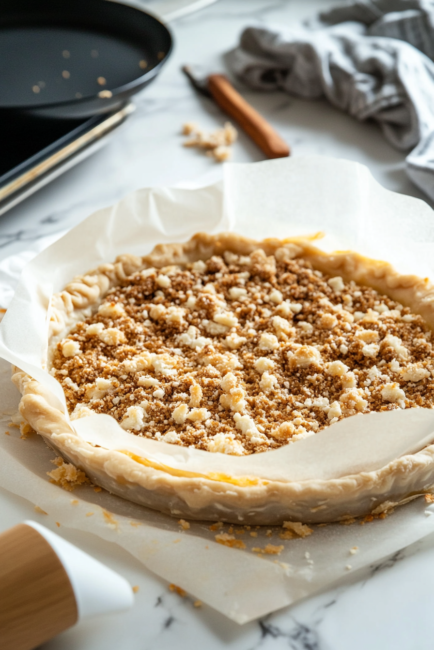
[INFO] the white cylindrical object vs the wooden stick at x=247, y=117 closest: The white cylindrical object.
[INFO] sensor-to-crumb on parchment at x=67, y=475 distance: 535 mm.
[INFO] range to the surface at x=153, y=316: 620 mm.
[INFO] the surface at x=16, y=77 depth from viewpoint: 761 mm.
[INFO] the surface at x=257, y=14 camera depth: 999 mm.
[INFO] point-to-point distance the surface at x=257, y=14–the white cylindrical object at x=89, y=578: 699 mm.
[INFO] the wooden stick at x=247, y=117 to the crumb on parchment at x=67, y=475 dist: 392 mm.
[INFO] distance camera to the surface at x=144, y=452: 522 mm.
